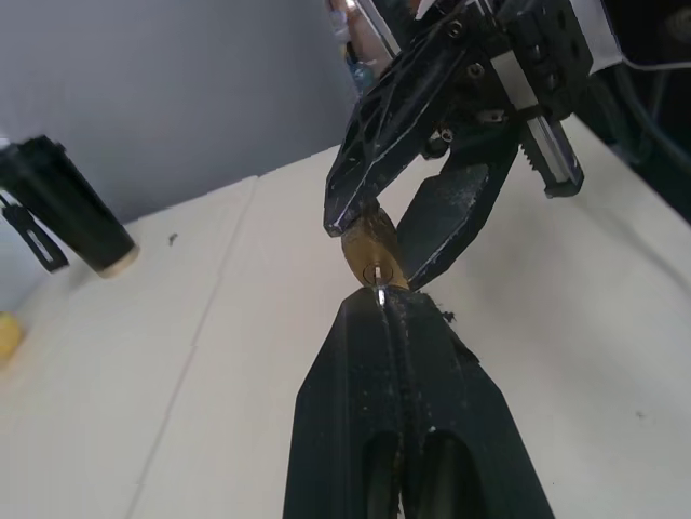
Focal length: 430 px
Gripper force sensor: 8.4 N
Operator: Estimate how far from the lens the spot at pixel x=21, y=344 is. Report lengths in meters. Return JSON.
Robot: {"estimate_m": 0.546}
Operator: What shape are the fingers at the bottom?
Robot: They taper toward a narrow tip.
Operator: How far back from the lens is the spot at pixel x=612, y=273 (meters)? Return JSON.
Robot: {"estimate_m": 0.261}
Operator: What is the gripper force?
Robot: 8.4 N
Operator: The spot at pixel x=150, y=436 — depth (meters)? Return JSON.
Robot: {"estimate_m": 0.321}
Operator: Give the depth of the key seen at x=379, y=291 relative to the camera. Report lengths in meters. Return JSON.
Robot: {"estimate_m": 0.094}
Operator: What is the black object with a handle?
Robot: A mug or tumbler
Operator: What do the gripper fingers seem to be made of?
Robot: They seem to be made of hard plastic.
